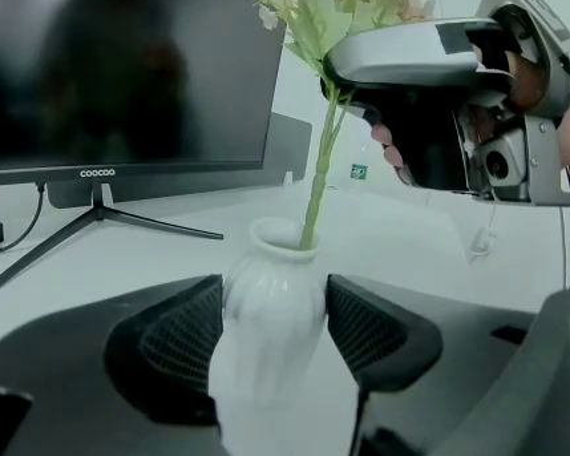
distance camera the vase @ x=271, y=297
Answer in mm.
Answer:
85 millimetres
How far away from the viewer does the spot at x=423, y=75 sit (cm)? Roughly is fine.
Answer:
7 centimetres
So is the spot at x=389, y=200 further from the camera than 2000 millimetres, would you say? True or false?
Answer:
false
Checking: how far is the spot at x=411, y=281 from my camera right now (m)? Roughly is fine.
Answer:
0.29 metres
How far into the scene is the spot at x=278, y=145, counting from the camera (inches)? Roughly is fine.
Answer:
24 inches
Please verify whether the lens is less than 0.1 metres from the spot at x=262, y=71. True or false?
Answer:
false
